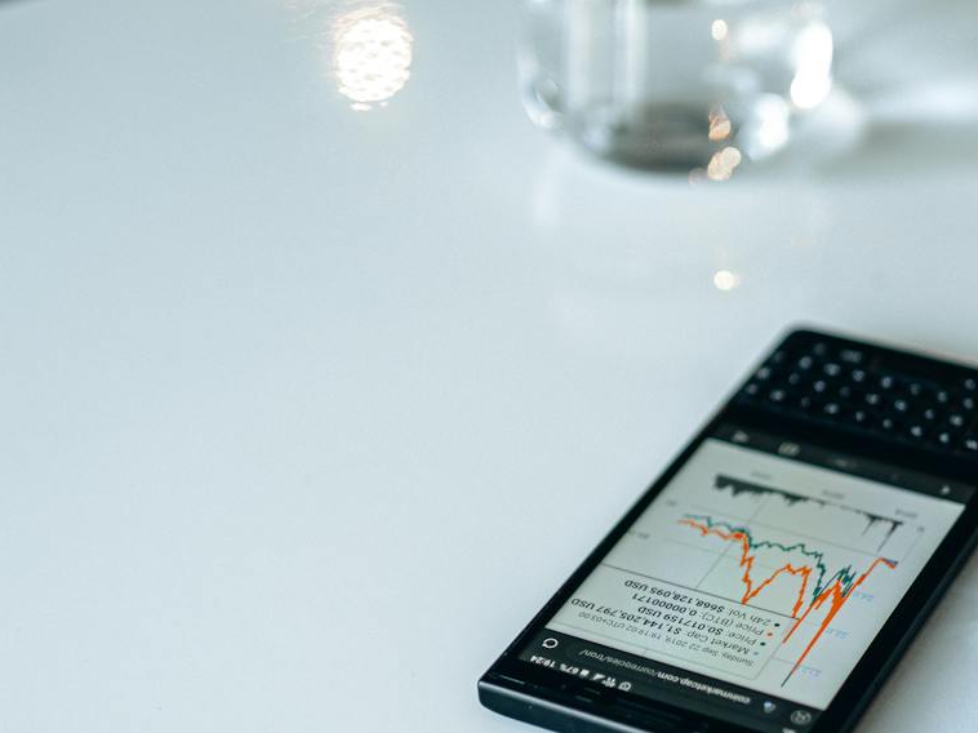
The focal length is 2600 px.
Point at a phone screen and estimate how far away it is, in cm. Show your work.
Position in the image: (752, 578)
Opposite edges: (520, 657), (970, 489)
Apparent span = √((970 - 520)² + (657 - 489)²) = 480 px
Physical span ≈ 9.9 cm
Depth = focal length · physical span / apparent span = 2600 · 9.9 / 480 = 53.6 cm
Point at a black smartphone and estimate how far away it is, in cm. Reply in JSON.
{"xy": [781, 563], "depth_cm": 54.0}
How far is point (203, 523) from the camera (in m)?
0.562
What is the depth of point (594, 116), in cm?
66.7
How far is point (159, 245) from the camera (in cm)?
65.3
